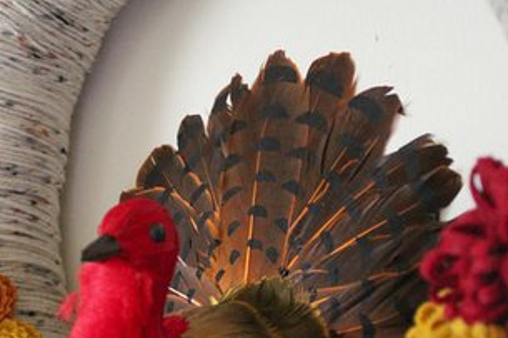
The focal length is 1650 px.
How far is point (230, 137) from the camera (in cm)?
59.9
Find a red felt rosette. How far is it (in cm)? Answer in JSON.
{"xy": [492, 242], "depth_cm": 45.6}
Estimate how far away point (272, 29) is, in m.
0.618
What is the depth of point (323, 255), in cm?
56.9
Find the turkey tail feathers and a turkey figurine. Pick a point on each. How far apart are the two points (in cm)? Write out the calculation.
Turkey tail feathers: at (303, 200), depth ≈ 57.8 cm
Turkey figurine: at (242, 292), depth ≈ 58.3 cm
Difference in the image plane ≈ 3.9 cm
Depth difference = 58.3 - 57.8 = 0.5 cm
Total distance = √(difference in the image plane² + depth difference²) = √(3.9² + 0.5²) = 3.9 cm
